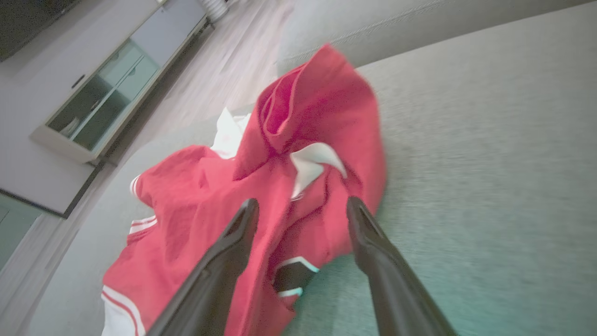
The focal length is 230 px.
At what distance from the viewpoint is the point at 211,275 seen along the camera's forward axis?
0.071 meters

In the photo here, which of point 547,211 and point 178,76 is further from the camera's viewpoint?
point 178,76

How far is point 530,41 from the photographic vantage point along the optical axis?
17.4 cm

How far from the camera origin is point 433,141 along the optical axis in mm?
160

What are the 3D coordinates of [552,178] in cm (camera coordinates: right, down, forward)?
(13.4, -0.4, 11.5)

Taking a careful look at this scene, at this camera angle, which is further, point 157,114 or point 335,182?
point 157,114

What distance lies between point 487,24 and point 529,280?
1.278ft

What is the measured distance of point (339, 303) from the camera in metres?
0.135

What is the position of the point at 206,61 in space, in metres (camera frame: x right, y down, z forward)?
(-0.839, -1.135, 2.064)

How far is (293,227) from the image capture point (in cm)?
15.1

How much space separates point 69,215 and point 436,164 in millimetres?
2482

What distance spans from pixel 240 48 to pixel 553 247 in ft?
6.820

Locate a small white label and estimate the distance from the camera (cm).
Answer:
[313, 164], 14.2 cm

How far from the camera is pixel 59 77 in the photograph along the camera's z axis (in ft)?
5.515

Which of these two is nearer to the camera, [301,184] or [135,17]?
[301,184]

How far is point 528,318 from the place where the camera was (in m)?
0.095

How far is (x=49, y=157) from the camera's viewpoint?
1629 millimetres

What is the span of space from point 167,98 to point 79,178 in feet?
3.161

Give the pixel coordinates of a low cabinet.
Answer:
[93, 94]
